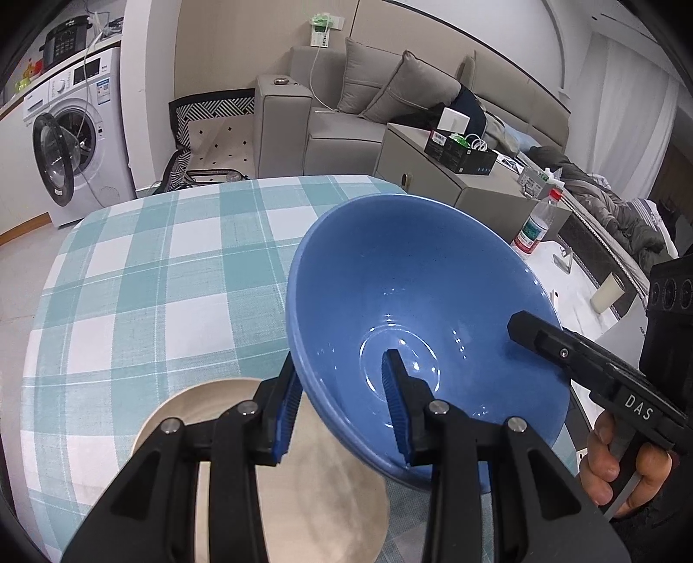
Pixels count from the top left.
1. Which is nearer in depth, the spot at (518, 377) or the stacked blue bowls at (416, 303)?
The spot at (518, 377)
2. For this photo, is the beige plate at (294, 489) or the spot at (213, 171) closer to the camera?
The beige plate at (294, 489)
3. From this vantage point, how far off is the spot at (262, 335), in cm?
26.0 cm
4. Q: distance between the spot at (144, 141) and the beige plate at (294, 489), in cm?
135.5 cm
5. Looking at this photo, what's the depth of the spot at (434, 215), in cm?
16.9 cm
